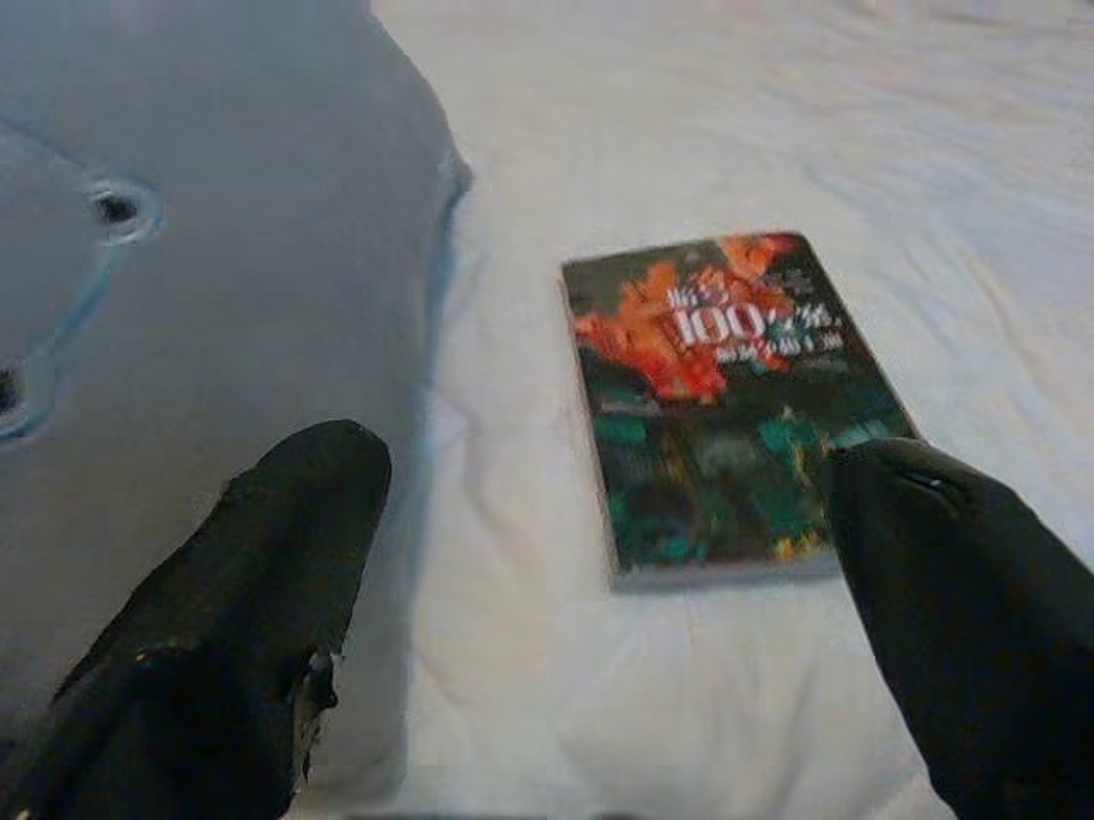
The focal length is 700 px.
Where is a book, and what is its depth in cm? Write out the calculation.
Location: (727, 393)
Edge pixels: (593, 434), (890, 385)
Size in pixels = sqrt((890 - 593)^2 + (434 - 385)^2) = 301 px
True size ≈ 14.1 cm
Distance = focal length * true size / size in pixels = 700 * 14.1 / 301 = 32.8 cm
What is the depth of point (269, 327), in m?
0.201
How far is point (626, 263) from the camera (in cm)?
39.5
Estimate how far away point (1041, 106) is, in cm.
55.8
